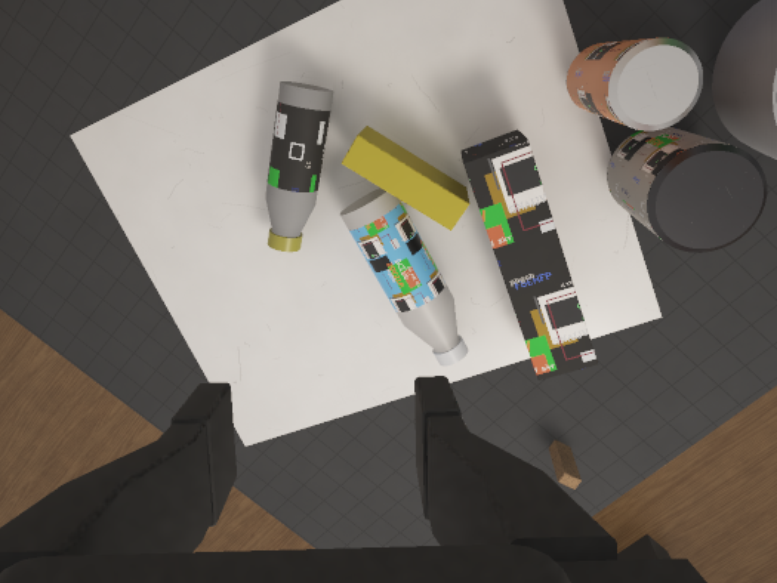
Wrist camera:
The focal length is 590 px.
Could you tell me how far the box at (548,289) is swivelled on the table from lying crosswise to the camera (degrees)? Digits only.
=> 69
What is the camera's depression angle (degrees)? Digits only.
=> 68
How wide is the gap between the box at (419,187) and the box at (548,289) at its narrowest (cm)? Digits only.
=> 0.5
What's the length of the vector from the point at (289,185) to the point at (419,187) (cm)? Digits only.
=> 11.0
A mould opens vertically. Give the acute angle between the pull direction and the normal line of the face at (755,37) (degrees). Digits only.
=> 87
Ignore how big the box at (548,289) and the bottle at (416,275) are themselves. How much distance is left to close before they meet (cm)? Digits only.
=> 4.7
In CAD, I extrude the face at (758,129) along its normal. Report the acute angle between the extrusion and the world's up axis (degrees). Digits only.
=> 88
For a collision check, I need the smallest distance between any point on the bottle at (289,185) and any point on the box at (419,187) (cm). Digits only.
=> 2.1
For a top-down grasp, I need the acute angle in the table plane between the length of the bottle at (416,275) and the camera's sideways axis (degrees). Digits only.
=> 61
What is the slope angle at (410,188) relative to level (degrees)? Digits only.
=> 0
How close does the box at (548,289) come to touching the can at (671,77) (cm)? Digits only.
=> 4.7
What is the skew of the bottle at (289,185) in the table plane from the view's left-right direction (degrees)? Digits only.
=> 79
